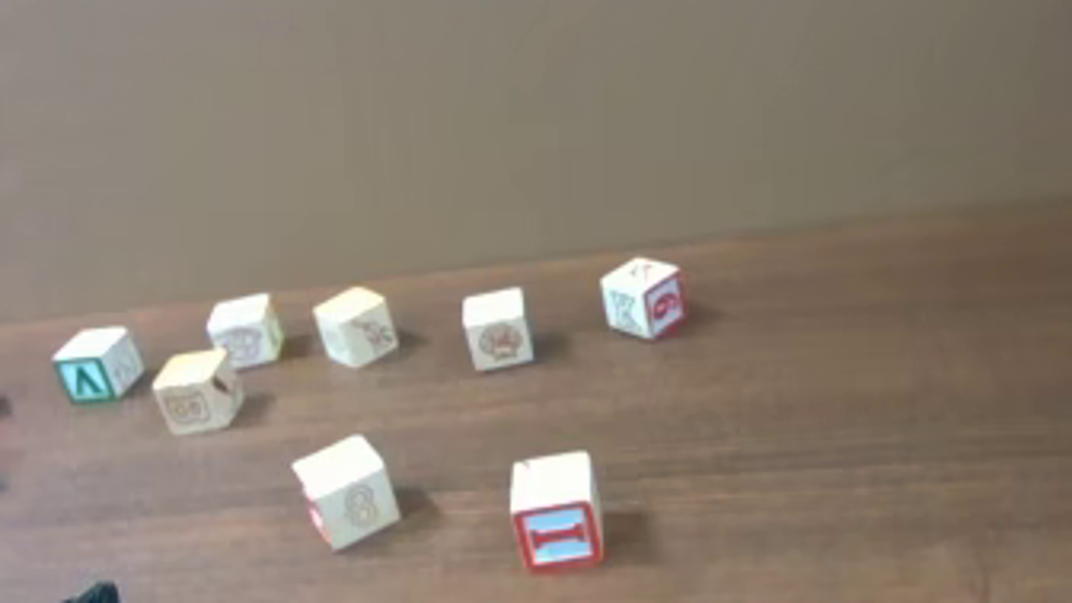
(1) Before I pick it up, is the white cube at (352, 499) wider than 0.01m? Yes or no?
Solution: Yes.
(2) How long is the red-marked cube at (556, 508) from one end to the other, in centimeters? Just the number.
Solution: 4.2
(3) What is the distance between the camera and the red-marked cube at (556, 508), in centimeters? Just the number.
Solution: 37.4
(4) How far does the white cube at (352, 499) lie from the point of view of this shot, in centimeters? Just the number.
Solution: 41.1
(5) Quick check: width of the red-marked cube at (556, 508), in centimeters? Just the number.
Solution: 3.0
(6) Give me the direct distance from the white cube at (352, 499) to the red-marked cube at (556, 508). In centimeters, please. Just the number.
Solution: 9.2
